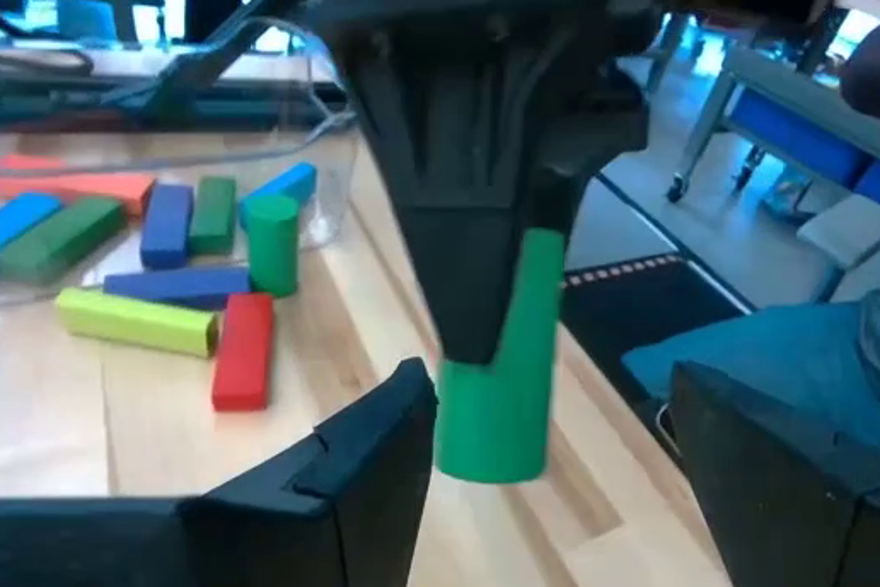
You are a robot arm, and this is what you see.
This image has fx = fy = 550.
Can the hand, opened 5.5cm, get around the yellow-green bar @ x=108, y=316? Yes
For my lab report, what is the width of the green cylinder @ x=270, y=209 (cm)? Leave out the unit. 2.7
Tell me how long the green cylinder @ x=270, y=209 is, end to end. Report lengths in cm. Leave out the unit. 6.1
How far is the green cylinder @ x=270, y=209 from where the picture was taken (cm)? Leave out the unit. 32.2
